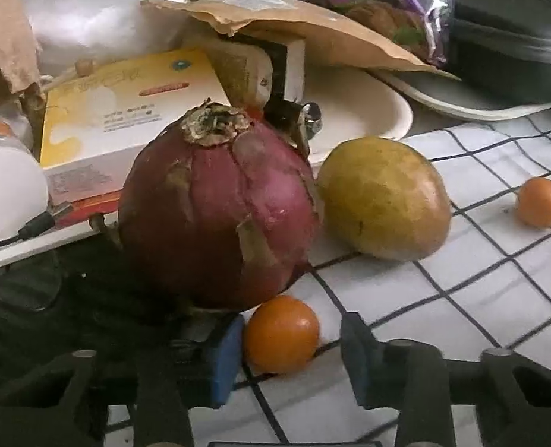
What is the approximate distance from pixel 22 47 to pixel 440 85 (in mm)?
294

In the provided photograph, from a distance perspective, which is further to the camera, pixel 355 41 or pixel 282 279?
pixel 355 41

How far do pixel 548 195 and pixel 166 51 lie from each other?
0.257 meters

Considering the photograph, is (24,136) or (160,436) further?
(24,136)

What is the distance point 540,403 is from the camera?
73mm

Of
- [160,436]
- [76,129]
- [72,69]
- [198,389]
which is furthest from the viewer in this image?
[72,69]

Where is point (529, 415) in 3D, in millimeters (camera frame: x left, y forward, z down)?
(-44, 63, 34)

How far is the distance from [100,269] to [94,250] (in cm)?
1.2

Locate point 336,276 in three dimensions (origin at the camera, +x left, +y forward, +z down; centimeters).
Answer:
(-2.7, 19.5, 2.4)

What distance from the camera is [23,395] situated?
76mm

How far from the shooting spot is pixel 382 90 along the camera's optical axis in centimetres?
30.1

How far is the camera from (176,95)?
0.247 m

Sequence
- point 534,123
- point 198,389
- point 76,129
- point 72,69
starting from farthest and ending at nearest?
1. point 534,123
2. point 72,69
3. point 76,129
4. point 198,389

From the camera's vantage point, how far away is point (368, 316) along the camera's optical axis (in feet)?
0.587

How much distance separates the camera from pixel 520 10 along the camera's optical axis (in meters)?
0.293

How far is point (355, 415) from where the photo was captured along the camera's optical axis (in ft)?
0.481

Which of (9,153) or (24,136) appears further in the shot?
(24,136)

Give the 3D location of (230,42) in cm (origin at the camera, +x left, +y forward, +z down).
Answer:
(3.1, 28.4, -12.4)

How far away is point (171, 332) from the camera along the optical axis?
0.541 feet

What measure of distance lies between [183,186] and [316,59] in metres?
0.206

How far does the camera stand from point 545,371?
0.259 ft

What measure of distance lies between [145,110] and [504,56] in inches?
9.93

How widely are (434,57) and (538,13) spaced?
0.364 feet
